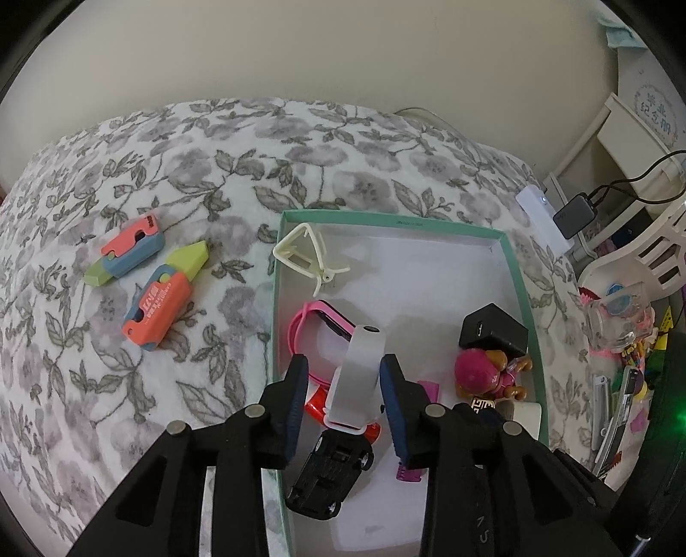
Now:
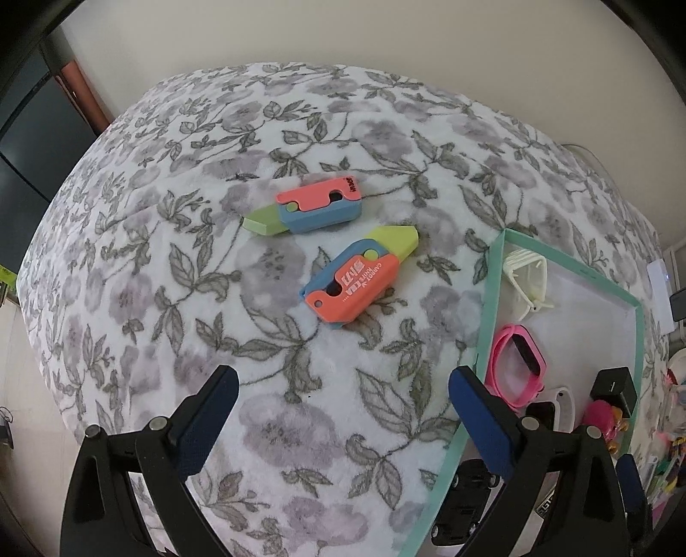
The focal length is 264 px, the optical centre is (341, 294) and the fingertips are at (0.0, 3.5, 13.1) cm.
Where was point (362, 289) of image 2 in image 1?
[157, 310]
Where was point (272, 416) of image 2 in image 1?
[131, 439]
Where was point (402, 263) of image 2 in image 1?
[196, 277]
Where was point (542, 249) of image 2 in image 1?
[333, 218]
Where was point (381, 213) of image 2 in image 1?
[180, 237]
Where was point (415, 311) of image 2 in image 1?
[214, 317]
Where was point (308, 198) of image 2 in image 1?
[121, 244]
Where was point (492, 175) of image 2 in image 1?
[288, 165]
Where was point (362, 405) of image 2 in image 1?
[189, 413]
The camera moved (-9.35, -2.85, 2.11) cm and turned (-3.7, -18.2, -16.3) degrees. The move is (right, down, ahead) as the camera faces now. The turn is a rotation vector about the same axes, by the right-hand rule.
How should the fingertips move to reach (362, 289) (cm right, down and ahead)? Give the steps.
Same point in image 1: (157, 310)
Lens distortion: too large to triangulate
Depth by eye ~ 18.0 cm
Right of the camera = (x - centre x) * depth / focal length = (362 - 341) * 18.0 / 264 = 1.4 cm
Down from the camera = (y - centre y) * depth / focal length = (289 - 294) * 18.0 / 264 = -0.3 cm
Offset = (right, down, depth) - fingertips = (1.4, -0.3, 18.0) - (0.0, 3.5, 13.1) = (1.4, -3.8, 4.9) cm
Between the fingers? no
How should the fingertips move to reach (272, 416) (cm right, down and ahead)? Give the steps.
Same point in image 1: (131, 439)
Lens distortion: too large to triangulate
Depth by eye ~ 17.6 cm
Right of the camera ~ -5.2 cm
Down from the camera ~ 9.1 cm
Offset = (right, down, depth) - fingertips = (-5.2, 9.1, 17.6) - (0.0, 3.5, 13.1) = (-5.2, 5.6, 4.5) cm
Between the fingers? no
